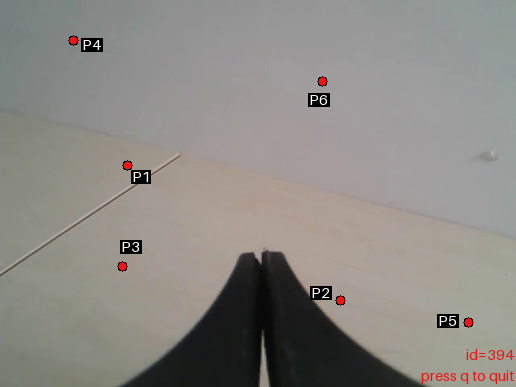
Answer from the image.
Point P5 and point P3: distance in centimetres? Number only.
38
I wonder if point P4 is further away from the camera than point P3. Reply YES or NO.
YES.
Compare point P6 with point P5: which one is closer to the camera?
point P5
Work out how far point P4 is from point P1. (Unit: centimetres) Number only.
23
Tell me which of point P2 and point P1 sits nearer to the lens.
point P2
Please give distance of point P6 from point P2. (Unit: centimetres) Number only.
32
